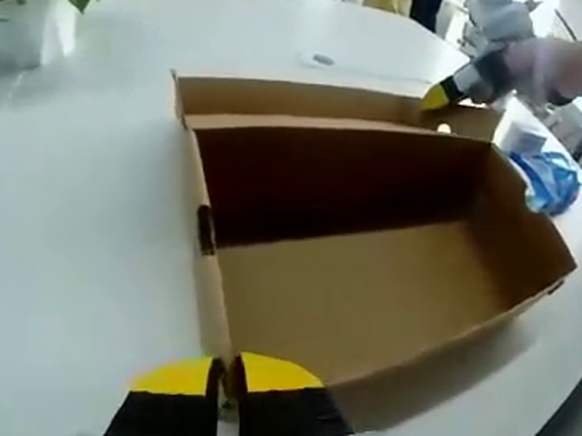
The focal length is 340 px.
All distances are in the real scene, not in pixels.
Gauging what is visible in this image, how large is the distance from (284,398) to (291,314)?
0.141 meters

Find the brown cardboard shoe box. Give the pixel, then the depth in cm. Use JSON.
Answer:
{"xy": [375, 283], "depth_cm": 25.9}

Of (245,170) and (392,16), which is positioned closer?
(245,170)

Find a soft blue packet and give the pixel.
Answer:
(546,168)

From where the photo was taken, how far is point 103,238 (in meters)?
0.225

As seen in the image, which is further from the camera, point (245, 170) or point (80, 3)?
point (80, 3)

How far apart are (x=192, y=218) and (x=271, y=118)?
154mm

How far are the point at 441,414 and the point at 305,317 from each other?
0.133m

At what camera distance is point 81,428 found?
0.138m

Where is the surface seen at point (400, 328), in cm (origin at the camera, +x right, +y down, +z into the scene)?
(8.6, 8.3, 23.7)

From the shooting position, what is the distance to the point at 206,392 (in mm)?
84

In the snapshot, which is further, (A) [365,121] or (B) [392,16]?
(B) [392,16]

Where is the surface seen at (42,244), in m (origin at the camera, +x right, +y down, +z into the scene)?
(-0.188, 0.023, 0.204)

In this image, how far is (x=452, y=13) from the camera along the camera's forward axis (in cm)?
348.0

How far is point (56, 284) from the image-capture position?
18.9cm

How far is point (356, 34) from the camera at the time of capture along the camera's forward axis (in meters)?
0.716

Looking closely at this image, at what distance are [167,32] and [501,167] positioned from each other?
1.825ft

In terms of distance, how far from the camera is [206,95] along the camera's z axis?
0.323m

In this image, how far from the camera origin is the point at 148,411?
0.070m
